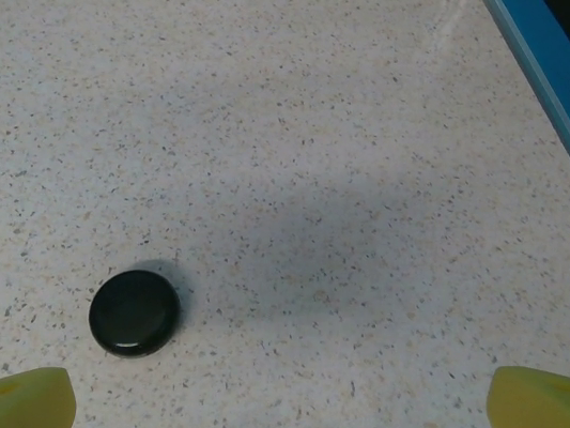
Estimate the camera's range to the surface at column 39, row 60. In cm, please. Round it. 33cm
Of the surface at column 378, row 65 and the surface at column 393, row 165, which is a longer way from the camera? The surface at column 378, row 65
Need to know the nearer one: the surface at column 540, row 417 or the surface at column 65, row 97. The surface at column 540, row 417
Work out how far the surface at column 277, row 163 is from the camera's viewpoint. In cm, please. Round it. 30cm
